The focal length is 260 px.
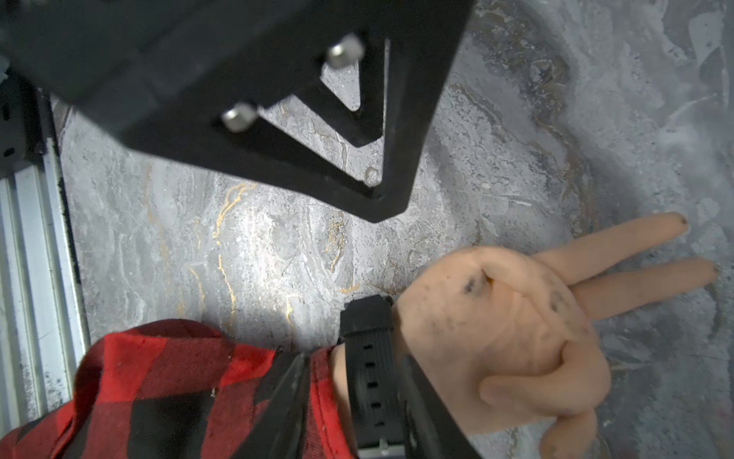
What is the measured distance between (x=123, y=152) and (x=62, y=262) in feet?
0.310

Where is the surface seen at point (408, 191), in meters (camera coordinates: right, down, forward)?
(0.018, -0.010, 0.085)

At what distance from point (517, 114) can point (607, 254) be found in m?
0.099

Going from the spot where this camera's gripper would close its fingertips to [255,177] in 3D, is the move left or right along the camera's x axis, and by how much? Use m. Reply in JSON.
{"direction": "left", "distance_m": 0.025}

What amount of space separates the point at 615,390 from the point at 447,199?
0.487ft

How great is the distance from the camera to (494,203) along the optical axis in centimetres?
17.4

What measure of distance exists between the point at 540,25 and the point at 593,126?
76 millimetres

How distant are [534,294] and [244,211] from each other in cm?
18.7

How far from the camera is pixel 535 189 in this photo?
17.2 centimetres

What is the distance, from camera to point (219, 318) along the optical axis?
185mm

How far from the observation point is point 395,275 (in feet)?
0.576

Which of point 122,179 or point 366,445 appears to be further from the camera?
point 122,179

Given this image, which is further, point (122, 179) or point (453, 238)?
point (122, 179)

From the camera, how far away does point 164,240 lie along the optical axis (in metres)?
0.195

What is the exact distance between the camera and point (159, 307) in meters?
0.190

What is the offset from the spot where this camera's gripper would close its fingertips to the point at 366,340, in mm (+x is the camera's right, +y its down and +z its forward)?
(4, 2, 29)

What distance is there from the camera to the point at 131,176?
0.671 ft

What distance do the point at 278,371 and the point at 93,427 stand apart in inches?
3.35

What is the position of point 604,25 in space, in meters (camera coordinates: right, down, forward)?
(0.173, -0.129, 0.177)

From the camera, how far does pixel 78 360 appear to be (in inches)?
7.72

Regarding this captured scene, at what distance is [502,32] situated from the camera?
18.4cm

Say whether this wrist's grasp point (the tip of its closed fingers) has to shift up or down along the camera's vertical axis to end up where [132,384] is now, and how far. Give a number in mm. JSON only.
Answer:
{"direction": "down", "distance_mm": 22}

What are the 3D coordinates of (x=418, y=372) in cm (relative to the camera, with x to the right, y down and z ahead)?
(2.0, 4.4, 8.1)

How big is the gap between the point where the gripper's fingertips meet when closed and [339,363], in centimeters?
3.7

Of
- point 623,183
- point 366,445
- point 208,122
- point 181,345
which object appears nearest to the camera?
point 208,122

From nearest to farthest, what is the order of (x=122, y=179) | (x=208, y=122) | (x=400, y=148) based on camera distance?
(x=208, y=122), (x=400, y=148), (x=122, y=179)

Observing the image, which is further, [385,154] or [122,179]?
[122,179]
